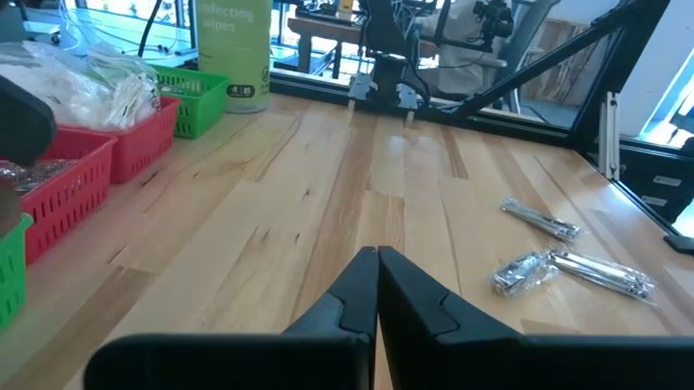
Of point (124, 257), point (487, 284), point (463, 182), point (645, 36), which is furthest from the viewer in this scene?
point (645, 36)

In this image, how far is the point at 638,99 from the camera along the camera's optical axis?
11.260 feet

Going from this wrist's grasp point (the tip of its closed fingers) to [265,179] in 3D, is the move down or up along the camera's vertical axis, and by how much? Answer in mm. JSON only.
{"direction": "up", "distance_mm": 40}

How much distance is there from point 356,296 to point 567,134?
2.285 ft

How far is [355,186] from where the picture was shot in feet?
1.304

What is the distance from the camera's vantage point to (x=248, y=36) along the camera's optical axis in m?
0.480

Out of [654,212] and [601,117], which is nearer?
[654,212]

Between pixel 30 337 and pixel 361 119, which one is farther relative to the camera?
pixel 361 119

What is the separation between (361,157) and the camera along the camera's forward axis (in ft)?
1.531

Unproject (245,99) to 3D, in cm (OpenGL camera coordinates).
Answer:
(-15.5, 14.8, -52.2)

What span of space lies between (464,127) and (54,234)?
59.7 centimetres

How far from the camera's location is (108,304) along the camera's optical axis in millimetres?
219

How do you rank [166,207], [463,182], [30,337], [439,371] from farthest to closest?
[463,182]
[166,207]
[30,337]
[439,371]

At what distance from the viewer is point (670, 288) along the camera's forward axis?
322 mm

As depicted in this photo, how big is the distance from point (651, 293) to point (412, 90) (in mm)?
474

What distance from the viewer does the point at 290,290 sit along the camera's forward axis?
0.253 m

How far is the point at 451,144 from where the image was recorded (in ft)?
1.835

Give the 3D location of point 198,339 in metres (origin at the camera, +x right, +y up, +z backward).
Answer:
(-0.015, -0.014, -0.034)

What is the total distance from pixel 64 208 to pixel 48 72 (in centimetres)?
16.8

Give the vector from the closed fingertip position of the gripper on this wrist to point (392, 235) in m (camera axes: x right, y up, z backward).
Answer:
(0.030, -0.016, -0.219)

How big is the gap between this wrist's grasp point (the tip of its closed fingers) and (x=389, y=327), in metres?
0.027

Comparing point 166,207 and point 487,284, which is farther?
point 166,207

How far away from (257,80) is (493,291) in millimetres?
430

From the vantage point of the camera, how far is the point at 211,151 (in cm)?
41.6

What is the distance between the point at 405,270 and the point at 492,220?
1.071 feet

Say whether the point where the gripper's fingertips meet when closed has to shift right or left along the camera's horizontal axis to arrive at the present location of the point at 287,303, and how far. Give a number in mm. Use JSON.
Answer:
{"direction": "left", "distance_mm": 53}

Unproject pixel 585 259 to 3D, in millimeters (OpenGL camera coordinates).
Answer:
(226, -59, -334)
